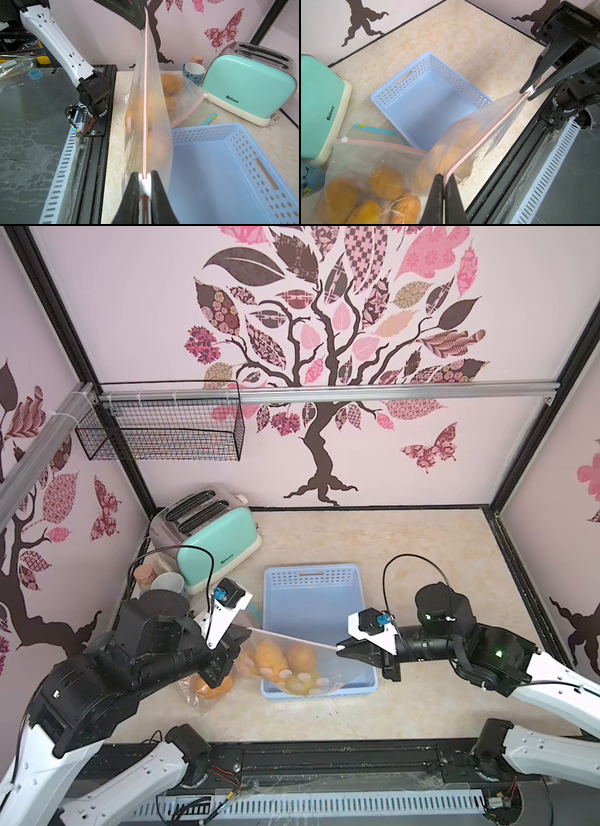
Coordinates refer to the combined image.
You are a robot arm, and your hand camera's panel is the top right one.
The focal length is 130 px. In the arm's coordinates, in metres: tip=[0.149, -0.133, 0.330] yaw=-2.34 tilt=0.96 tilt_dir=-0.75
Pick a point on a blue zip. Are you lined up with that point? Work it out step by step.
Blue zip: at (374, 130)
Going straight down, the gripper lands at: (444, 181)
Offset right in the image ≈ -0.230 m
Offset up in the image ≈ 0.140 m
Image right, in the arm's axes = (cos(yaw), sin(yaw)) = (cos(-2.34), sin(-2.34)) = (-0.696, -0.718)
Image up, in the arm's axes = (-sin(yaw), cos(yaw)) = (0.718, -0.696)
Move = offset right · image right + offset up · image up = -0.230 · (-0.696, -0.718) + 0.140 · (0.718, -0.696) = (0.261, 0.068) m
Target = tip + move = (0.149, -0.133) + (0.261, 0.068) = (0.410, -0.065) m
Distance to move = √(0.261² + 0.068²) = 0.270 m
Lined up (within 0.02 m)? 0.270 ≥ 0.02, so no
